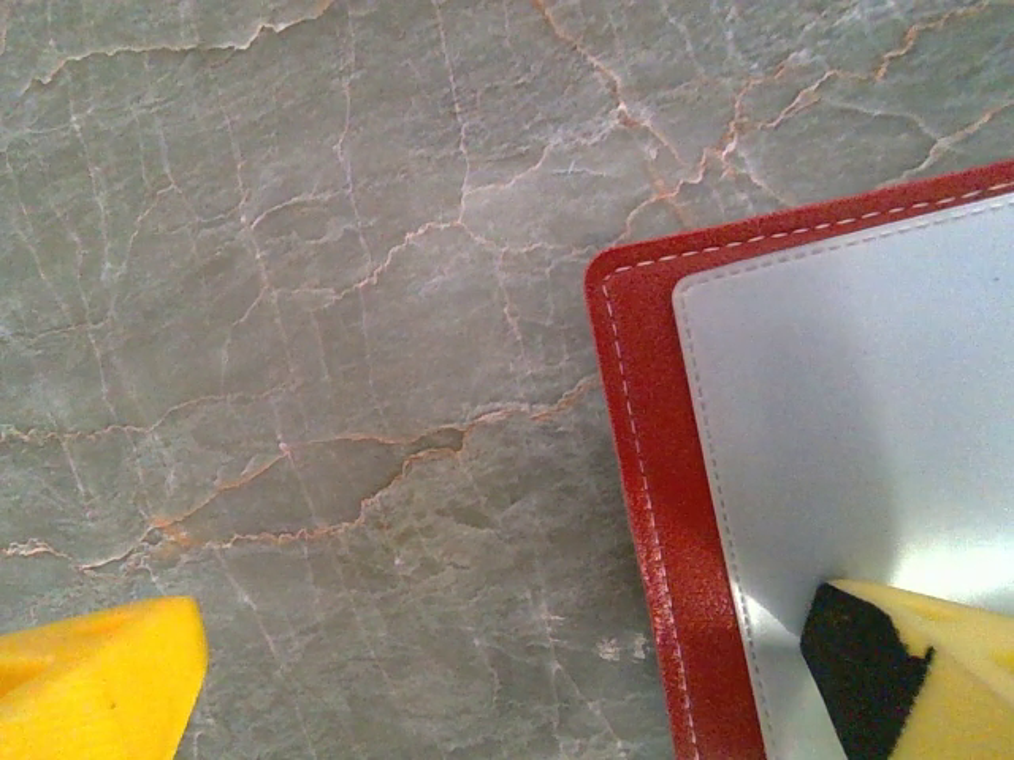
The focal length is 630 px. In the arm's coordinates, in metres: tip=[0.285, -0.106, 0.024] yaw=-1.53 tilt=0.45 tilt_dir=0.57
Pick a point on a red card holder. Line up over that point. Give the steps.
Red card holder: at (631, 281)
Going straight down, the gripper lands at: (530, 573)
Offset right in the picture ≈ 0.018 m
Offset up in the picture ≈ 0.050 m
Picture right, in the arm's axes = (cos(yaw), sin(yaw)) = (cos(-1.53), sin(-1.53)) = (0.041, -0.999)
Picture up, in the arm's axes = (-sin(yaw), cos(yaw)) = (0.999, 0.041)
Move = offset right · picture right + offset up · picture up = 0.018 · (0.041, -0.999) + 0.050 · (0.999, 0.041) = (0.051, -0.016) m
New position = tip + move = (0.285, -0.106) + (0.051, -0.016) = (0.336, -0.122) m
Length of the move = √(0.051² + (-0.016)²) = 0.053 m
Lined up to begin with (within 0.02 m)? 0.053 ≥ 0.02, so no
